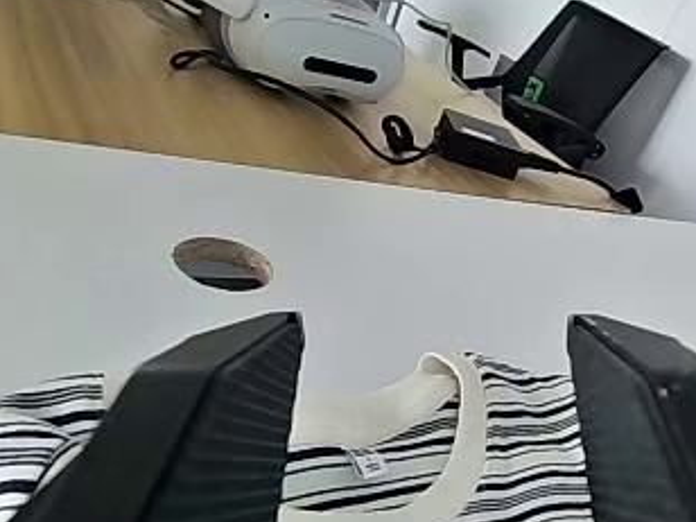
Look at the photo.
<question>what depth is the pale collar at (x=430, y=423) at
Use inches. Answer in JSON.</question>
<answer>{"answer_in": 11.8}</answer>
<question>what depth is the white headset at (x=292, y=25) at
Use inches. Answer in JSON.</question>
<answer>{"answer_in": 25.2}</answer>
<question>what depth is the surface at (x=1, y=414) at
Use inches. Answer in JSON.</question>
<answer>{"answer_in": 9.6}</answer>
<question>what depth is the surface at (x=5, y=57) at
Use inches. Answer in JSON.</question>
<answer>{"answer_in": 21.9}</answer>
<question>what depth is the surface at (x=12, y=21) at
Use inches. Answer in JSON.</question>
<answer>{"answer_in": 24.4}</answer>
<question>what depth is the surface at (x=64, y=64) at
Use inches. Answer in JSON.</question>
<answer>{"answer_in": 22.8}</answer>
